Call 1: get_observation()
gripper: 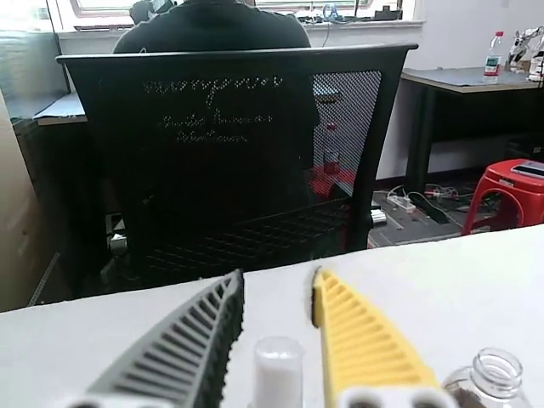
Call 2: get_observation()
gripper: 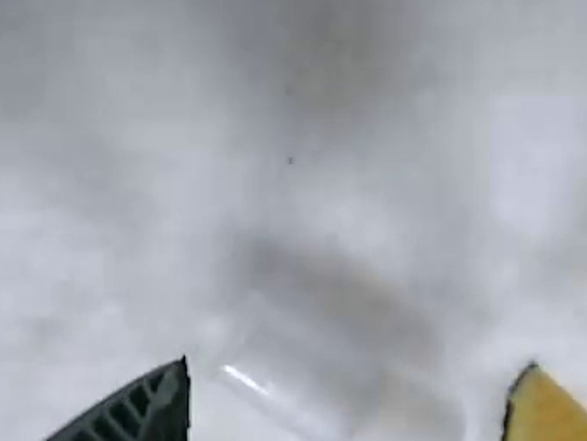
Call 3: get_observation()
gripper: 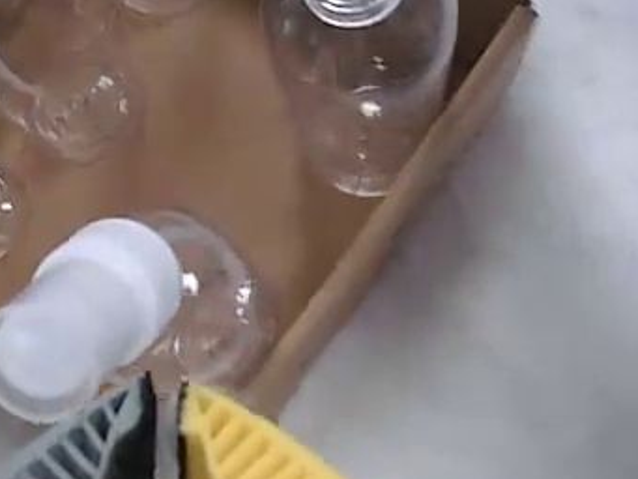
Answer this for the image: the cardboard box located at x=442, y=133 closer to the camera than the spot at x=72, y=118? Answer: yep
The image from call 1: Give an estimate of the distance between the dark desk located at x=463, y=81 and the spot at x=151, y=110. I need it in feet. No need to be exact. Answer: 5
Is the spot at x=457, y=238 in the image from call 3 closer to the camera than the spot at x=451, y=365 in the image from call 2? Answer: nope
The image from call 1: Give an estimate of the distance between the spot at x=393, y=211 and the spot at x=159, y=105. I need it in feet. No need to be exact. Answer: 6
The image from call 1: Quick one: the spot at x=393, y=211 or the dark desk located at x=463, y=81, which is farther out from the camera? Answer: spot at x=393, y=211
